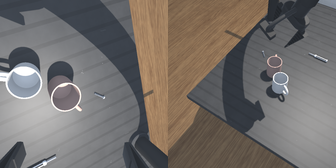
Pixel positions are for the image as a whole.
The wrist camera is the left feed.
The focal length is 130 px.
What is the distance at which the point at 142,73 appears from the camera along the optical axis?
1357 mm

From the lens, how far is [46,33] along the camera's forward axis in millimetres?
345

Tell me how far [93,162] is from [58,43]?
0.45 m

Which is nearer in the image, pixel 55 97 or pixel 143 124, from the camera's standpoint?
pixel 55 97

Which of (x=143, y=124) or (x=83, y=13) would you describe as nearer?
(x=83, y=13)

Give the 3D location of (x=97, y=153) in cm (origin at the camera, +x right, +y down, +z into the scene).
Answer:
(4.9, 26.1, 50.9)

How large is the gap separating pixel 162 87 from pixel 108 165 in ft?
4.16

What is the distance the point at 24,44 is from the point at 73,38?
128 mm

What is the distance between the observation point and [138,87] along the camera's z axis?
495 mm

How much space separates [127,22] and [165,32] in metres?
1.17

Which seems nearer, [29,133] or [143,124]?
[29,133]

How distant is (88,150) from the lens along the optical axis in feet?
1.61

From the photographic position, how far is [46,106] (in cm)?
39.4

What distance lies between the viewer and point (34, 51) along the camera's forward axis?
34.7 cm

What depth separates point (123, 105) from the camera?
49.3cm

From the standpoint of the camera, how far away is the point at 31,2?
12.50 inches

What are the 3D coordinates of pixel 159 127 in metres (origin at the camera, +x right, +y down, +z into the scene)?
(0.929, 0.539, 1.665)
